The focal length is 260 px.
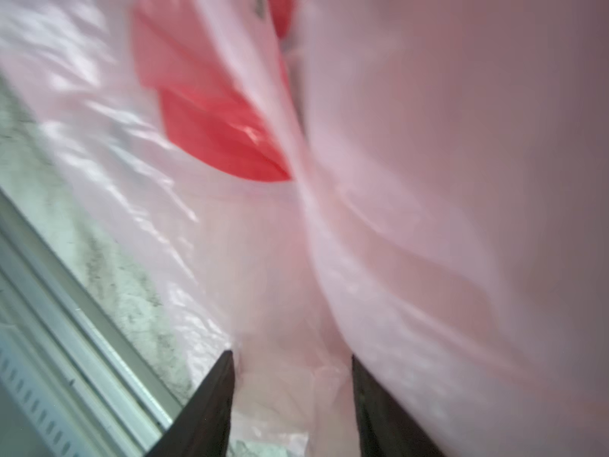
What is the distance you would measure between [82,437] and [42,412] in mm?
47

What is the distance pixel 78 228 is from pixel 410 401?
0.229m

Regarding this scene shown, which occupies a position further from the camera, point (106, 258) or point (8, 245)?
point (8, 245)

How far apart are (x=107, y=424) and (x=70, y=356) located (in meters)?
0.057

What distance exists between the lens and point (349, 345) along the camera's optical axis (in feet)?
0.425

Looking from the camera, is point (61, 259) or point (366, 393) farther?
point (61, 259)

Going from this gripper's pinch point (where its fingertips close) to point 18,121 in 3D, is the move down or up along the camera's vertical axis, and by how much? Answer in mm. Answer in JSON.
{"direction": "up", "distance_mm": 122}

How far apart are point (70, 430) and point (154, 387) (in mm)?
106

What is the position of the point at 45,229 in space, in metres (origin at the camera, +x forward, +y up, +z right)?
(0.185, -0.001, -0.197)

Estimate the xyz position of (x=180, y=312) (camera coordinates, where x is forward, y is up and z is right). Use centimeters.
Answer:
(15.6, -4.9, -7.7)

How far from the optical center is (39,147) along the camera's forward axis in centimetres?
17.6

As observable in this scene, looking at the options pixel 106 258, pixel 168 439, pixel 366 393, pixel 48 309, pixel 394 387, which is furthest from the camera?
pixel 48 309

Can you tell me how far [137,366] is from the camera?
17.5 cm

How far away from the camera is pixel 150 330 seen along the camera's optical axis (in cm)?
16.8

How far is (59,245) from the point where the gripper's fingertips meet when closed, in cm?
20.3

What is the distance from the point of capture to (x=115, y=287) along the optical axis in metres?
0.172

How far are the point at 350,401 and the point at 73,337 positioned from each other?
0.685ft

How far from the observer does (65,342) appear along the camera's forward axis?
0.635 ft

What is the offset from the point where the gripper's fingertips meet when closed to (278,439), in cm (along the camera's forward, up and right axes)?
(3.9, -5.4, -1.1)

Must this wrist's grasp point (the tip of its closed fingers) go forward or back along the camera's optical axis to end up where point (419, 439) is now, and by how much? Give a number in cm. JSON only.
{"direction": "back", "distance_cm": 3.6}

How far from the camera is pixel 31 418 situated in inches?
8.50

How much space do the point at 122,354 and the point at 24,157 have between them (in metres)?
0.156

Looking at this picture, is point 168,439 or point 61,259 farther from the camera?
point 61,259

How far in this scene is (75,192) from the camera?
0.559 ft

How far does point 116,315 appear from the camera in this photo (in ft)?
0.574

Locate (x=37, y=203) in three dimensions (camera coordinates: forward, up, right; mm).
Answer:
(184, 17, -202)

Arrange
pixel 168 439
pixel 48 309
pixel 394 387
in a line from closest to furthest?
pixel 168 439
pixel 394 387
pixel 48 309
